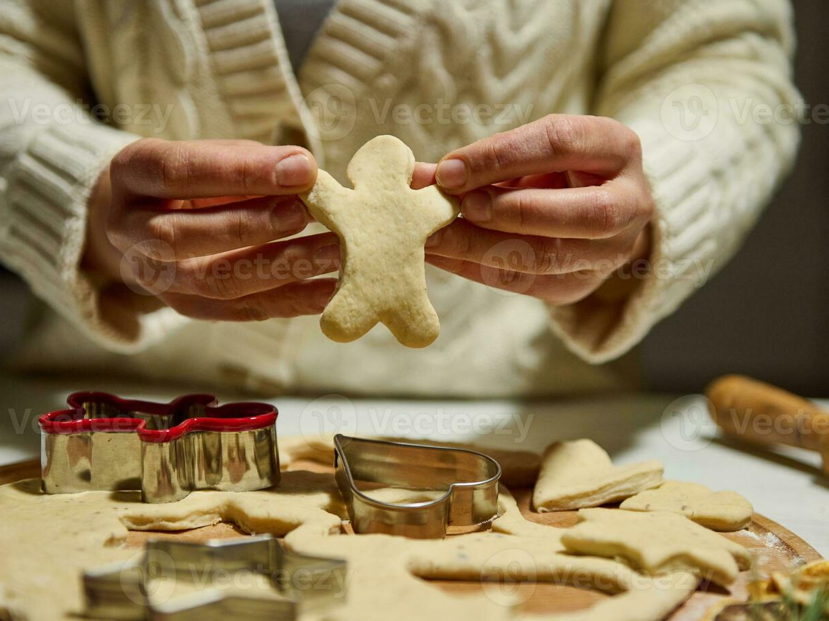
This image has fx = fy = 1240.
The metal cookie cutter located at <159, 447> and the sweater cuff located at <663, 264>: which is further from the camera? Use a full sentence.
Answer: Of the metal cookie cutter located at <159, 447> and the sweater cuff located at <663, 264>, the one farther from the camera is the sweater cuff.
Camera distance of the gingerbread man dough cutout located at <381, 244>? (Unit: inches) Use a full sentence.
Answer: The estimated depth of the gingerbread man dough cutout located at <381, 244> from the camera is 17.5 in.
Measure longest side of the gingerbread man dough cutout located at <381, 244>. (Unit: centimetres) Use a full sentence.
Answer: Lengthwise, the gingerbread man dough cutout located at <381, 244> comes in at around 7.5 cm.
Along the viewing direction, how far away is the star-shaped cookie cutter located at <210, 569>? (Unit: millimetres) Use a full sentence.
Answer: The star-shaped cookie cutter located at <210, 569> lies at roughly 393 mm from the camera.
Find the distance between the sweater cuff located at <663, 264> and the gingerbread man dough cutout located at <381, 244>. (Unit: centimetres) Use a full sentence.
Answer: The segment joining the sweater cuff located at <663, 264> and the gingerbread man dough cutout located at <381, 244> has a length of 14.1 cm.
